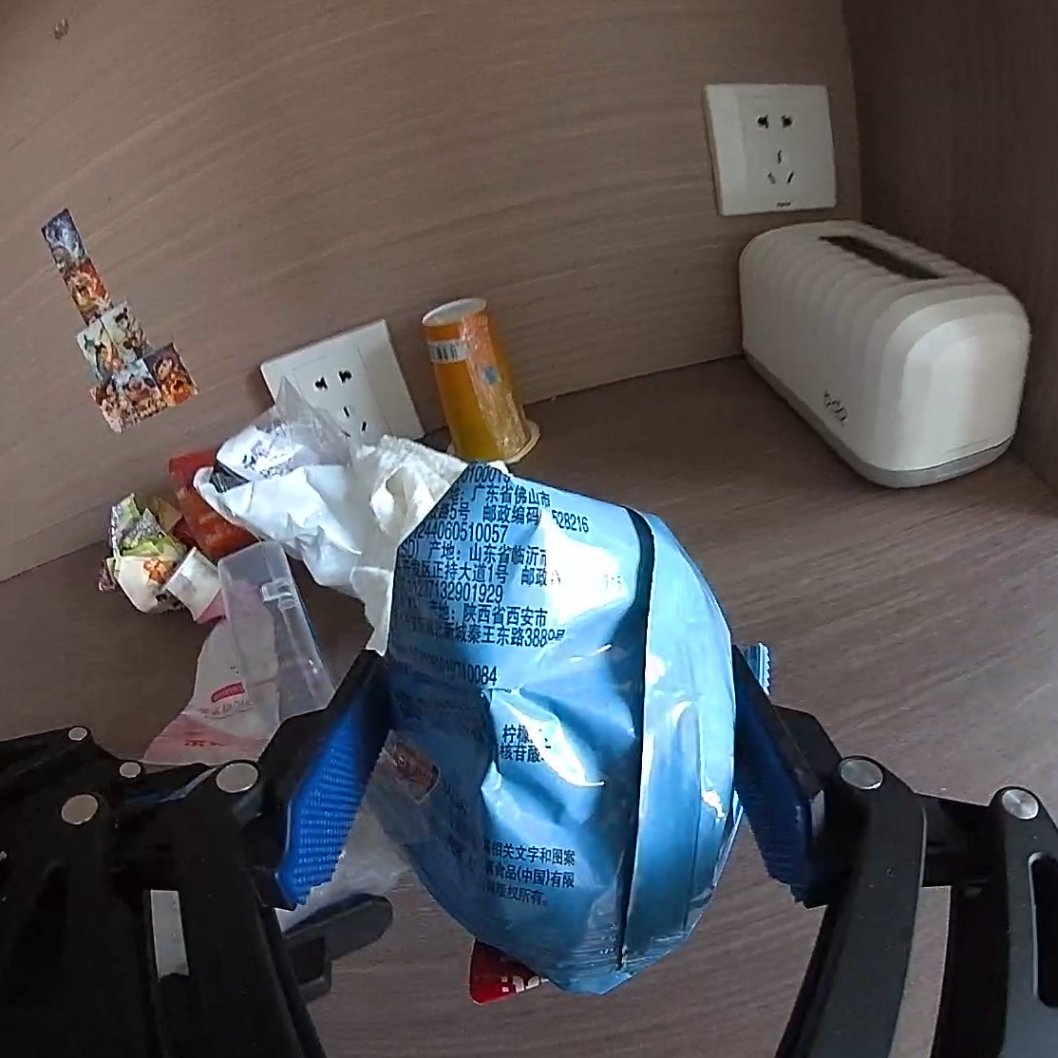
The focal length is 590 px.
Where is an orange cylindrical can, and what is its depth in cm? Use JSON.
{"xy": [480, 401], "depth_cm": 31.3}
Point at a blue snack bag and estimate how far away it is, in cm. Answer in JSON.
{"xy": [553, 783], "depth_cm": 7.6}
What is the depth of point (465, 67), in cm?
24.5
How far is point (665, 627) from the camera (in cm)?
8.7
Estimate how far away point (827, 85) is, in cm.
26.3
